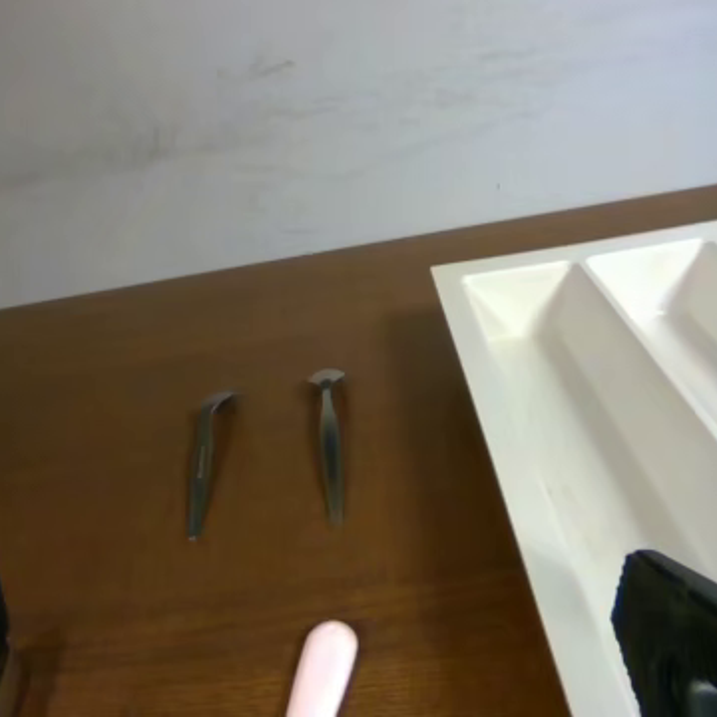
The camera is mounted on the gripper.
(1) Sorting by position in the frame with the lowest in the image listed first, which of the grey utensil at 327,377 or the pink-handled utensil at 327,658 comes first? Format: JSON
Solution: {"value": "the pink-handled utensil"}
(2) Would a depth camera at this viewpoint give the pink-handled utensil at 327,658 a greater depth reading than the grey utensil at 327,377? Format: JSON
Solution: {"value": "no"}
